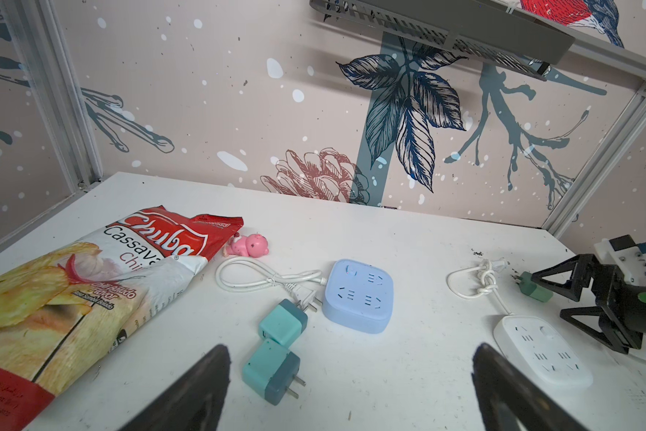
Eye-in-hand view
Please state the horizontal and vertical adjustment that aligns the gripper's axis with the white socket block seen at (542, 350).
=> 27.1 cm right and 22.5 cm down
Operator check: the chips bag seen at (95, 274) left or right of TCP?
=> left
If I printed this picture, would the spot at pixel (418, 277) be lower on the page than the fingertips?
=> no
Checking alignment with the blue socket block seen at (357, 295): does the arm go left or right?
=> right
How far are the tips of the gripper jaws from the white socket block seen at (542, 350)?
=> about 38.8 cm
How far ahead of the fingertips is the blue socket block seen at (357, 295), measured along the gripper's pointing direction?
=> about 20.2 cm
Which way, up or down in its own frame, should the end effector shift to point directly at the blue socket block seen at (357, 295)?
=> down
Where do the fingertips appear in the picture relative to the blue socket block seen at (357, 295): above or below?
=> below
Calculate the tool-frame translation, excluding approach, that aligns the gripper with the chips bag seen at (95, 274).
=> 27.6 cm left and 8.9 cm down
